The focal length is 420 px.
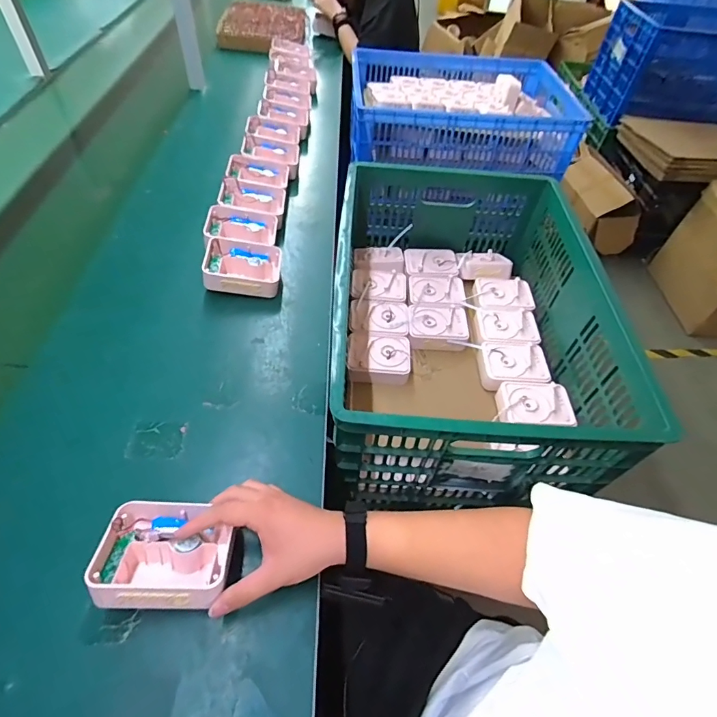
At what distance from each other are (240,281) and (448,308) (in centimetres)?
43.9

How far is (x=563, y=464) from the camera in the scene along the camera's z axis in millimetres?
618

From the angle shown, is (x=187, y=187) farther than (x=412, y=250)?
No

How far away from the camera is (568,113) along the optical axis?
125.6 cm

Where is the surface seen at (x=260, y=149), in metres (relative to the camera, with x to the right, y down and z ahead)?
(-0.224, -0.479, 0.973)

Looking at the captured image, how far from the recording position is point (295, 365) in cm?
67.4

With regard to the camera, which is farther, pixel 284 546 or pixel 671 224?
pixel 671 224

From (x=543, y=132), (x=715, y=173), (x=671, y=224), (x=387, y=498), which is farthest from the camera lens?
(x=671, y=224)

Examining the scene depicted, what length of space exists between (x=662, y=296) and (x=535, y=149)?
1.118 metres

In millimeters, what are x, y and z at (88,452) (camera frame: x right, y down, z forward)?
(-349, 121, 548)

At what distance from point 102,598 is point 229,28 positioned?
1.729 m

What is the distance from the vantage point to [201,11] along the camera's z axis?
2.031 m

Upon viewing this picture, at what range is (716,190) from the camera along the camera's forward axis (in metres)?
1.654

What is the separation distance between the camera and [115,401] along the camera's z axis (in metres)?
0.593

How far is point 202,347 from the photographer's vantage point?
2.184 feet

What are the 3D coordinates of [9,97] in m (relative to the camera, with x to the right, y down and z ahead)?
(-0.926, -0.692, 1.126)

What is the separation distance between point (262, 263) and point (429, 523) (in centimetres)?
51.9

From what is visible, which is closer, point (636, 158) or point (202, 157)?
point (202, 157)

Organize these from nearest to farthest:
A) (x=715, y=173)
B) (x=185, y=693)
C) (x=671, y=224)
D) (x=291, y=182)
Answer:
(x=185, y=693) < (x=291, y=182) < (x=715, y=173) < (x=671, y=224)

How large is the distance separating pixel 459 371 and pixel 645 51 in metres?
1.927

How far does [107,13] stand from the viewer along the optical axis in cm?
178.0

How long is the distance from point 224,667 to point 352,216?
858mm

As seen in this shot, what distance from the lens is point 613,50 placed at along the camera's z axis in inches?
76.61
